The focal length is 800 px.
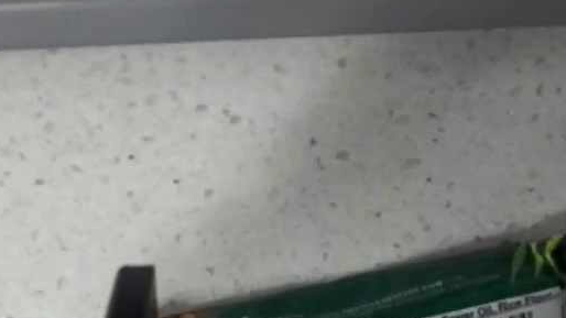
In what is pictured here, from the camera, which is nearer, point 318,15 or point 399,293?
point 318,15

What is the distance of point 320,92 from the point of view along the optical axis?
7.81 inches

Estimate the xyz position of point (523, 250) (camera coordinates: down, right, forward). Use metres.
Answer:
(0.024, 0.061, 0.210)

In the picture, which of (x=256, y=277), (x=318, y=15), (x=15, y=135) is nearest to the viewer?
(x=318, y=15)

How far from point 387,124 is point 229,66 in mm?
42

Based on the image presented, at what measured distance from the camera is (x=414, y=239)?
218mm

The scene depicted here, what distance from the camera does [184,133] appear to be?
0.199 meters

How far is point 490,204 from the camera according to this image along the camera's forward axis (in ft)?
0.706

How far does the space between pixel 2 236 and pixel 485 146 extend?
0.416 ft

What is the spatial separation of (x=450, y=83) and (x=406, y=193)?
1.21 inches

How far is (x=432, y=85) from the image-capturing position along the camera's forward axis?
20.0 centimetres

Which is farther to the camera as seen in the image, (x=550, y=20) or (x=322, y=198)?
(x=322, y=198)

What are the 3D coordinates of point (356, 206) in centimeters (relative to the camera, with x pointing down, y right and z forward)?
(1.3, 1.9, 21.2)

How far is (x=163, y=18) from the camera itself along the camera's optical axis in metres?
0.169

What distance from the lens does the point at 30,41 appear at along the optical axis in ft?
0.548

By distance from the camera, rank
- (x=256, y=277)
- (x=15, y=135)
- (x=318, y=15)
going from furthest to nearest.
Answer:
(x=256, y=277)
(x=15, y=135)
(x=318, y=15)

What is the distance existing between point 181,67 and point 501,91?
0.078m

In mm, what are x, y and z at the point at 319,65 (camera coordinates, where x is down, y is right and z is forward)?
(-22, 9, 195)

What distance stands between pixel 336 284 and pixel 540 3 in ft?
0.287

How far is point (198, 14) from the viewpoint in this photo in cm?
17.0

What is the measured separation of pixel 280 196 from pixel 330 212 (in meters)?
0.014

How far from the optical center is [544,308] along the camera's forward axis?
201 mm
